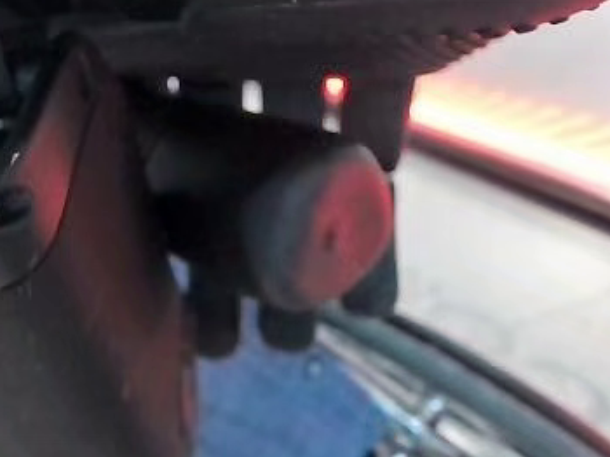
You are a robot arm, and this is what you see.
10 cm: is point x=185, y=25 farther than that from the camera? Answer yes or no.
no
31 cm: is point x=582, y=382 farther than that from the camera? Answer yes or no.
yes
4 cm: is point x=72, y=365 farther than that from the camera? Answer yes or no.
yes
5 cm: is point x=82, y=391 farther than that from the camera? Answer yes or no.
yes
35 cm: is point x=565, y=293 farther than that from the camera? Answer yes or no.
yes
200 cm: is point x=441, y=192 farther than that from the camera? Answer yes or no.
no
